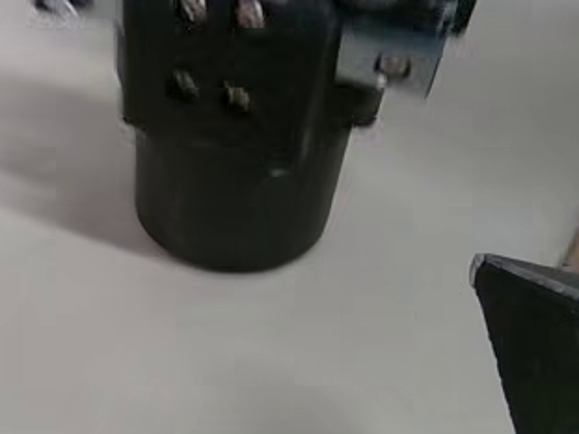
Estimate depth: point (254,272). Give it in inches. 6.7 in
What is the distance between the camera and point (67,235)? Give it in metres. 0.170 m
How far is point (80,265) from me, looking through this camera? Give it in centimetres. 16.4 cm
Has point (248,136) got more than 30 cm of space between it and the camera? nope
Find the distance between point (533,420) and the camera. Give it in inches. 3.6 in
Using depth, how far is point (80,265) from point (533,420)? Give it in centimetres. 10.7 cm
